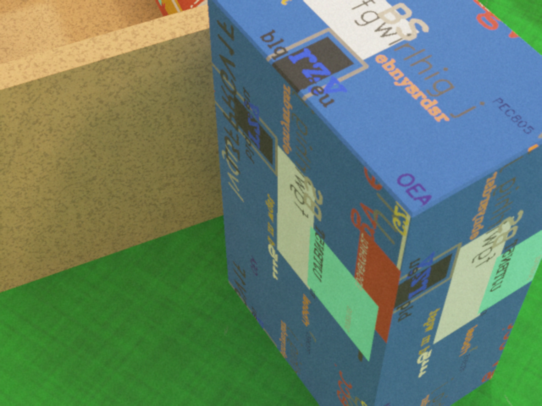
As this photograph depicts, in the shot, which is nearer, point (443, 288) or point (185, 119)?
point (443, 288)

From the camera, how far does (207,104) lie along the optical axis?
1.265 ft

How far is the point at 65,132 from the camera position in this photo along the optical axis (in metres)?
0.365

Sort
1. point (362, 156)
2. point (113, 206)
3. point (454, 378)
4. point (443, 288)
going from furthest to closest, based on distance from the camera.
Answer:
point (113, 206), point (454, 378), point (443, 288), point (362, 156)

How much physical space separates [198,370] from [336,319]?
0.099 metres

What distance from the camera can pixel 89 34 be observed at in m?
0.519

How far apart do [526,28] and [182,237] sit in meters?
0.230

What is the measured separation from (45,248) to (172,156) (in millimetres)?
70

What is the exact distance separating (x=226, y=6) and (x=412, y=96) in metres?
0.065

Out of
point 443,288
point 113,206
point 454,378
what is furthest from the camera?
point 113,206

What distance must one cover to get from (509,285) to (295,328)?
0.088m

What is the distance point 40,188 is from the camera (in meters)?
0.383

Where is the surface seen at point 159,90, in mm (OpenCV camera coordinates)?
(-43, -44, 368)

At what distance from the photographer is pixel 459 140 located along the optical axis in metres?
0.255

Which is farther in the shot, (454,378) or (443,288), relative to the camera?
(454,378)

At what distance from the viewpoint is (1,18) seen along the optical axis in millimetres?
527

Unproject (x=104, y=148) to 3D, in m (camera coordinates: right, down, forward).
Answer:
(-0.067, -0.022, 0.380)

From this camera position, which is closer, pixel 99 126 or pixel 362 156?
pixel 362 156

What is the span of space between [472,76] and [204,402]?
192 mm

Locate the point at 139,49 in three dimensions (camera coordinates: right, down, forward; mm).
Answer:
(-48, -56, 347)

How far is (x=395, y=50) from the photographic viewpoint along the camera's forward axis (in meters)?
0.275

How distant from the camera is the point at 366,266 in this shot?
281mm

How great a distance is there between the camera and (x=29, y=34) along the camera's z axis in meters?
0.519
